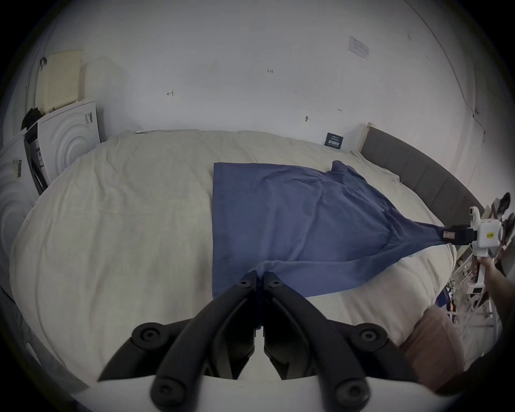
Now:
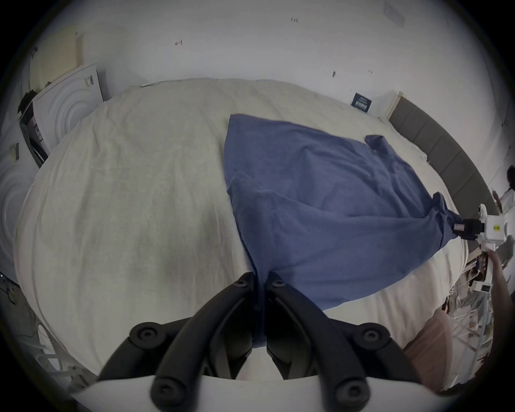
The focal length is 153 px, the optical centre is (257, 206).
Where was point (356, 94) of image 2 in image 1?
[328, 134]
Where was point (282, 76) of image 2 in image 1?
[260, 126]
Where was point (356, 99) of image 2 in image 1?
[328, 138]
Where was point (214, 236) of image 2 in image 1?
[208, 268]
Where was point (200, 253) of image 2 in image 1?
[198, 280]
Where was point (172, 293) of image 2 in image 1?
[177, 310]
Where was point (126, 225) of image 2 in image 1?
[137, 260]
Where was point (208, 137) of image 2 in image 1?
[199, 191]
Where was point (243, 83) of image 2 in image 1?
[226, 136]
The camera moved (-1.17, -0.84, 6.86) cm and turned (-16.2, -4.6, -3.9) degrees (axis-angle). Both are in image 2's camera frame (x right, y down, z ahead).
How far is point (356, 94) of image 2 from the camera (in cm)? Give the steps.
Match in image 1: (328, 134)
Lens distortion: too large to triangulate
Estimated depth ≈ 76.0 cm
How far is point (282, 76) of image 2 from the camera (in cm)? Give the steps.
Match in image 1: (260, 126)
Lens distortion: too large to triangulate
Estimated depth ≈ 71.8 cm
